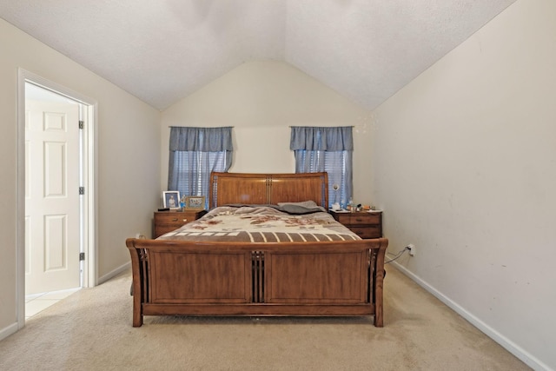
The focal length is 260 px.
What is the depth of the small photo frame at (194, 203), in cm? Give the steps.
Edges: (184, 202), (205, 202)
True size: about 34.7 cm
Size in the image = 205 - 184 = 21 px
Distance from the camera = focal length * true size / size in the image = 260 * 34.7 / 21 = 429.6 cm
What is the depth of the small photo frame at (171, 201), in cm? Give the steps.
Edges: (171, 190), (171, 209)
True size: about 31.8 cm
Size in the image = 209 - 190 = 19 px
Distance from the camera = focal length * true size / size in the image = 260 * 31.8 / 19 = 435.2 cm
